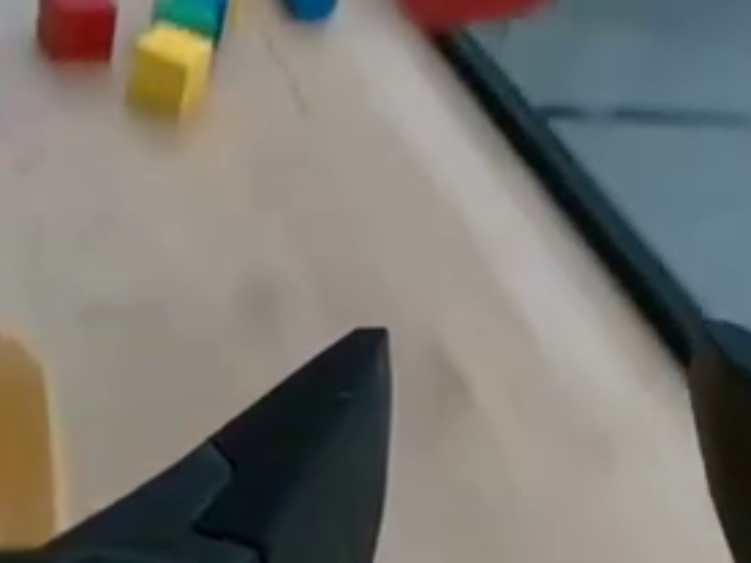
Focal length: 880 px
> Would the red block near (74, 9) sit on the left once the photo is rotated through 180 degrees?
No
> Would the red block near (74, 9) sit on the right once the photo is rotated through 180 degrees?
Yes
